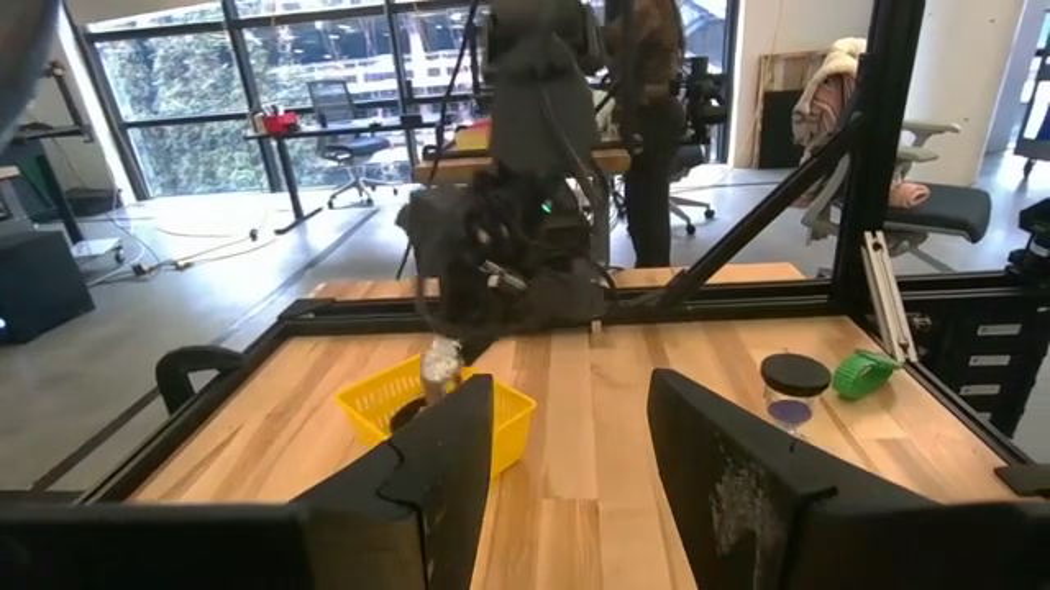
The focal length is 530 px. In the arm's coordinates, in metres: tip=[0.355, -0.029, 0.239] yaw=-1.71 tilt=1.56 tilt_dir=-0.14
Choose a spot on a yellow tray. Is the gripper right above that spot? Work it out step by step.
Yellow tray: pixel (373, 399)
Where the gripper would land: below the image
Gap right in the image ≈ -0.171 m
Gap up in the image ≈ 0.334 m
Image right, in the arm's axes = (cos(yaw), sin(yaw)) = (cos(-1.71), sin(-1.71)) = (-0.139, -0.990)
Image up, in the arm's axes = (-sin(yaw), cos(yaw)) = (0.990, -0.139)
Move = gap right × image right + gap up × image up = -0.171 × (-0.139, -0.990) + 0.334 × (0.990, -0.139) = (0.354, 0.123) m
Goal = tip + move = (0.355, -0.029) + (0.354, 0.123) = (0.709, 0.094) m
Distance to move = √(0.354² + 0.123²) = 0.375 m
Lined up (within 0.02 m)? 0.375 ≥ 0.02, so no
